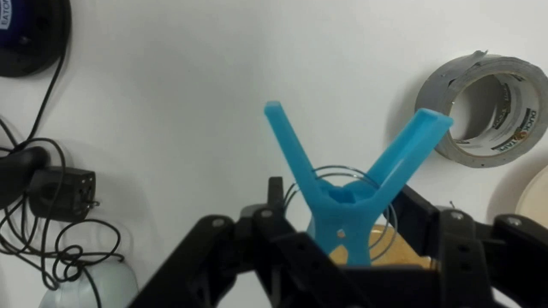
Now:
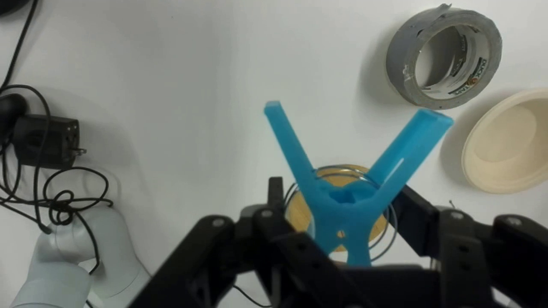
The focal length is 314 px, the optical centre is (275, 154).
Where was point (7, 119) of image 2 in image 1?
[26, 172]
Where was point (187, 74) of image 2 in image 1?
[202, 126]
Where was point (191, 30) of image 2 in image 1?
[207, 83]
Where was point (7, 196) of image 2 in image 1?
[22, 246]
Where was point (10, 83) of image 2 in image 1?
[35, 136]
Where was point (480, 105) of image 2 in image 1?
[532, 160]
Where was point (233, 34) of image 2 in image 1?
[249, 87]
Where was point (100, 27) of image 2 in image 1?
[120, 82]
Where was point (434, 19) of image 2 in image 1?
[468, 68]
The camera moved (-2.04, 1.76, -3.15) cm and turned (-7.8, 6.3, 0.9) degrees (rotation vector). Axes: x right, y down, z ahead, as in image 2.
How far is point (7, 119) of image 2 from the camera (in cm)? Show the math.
Same point in image 1: (26, 172)
Lens distortion: small
Corrected for the turn = (26, 172) rotated by (7.8, -6.3, -0.9) degrees = (-36, 133)
Parallax in x = -36 - 7 = -43 px
Pixels from centre = -36 - 275 = -311 px
Depth = (focal length × move right - pixels from centre × move ahead) / parallax = (314 × (-2.04) - (-311) × (-3.15)) / (-43) = (-640.56 - 979.65) / (-43) = -1620.21 / (-43) = 37.7 cm
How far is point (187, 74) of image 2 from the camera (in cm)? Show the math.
Same point in image 1: (202, 126)
Lens distortion: small
Corrected for the turn = (202, 126) rotated by (7.8, -6.3, -0.9) degrees = (162, 82)
Parallax in x = 162 - 187 = -25 px
Pixels from centre = 162 - 275 = -113 px
Depth = (focal length × move right - pixels from centre × move ahead) / parallax = (314 × (-2.04) - (-113) × (-3.15)) / (-25) = (-640.56 - 355.95) / (-25) = -996.51 / (-25) = 39.9 cm
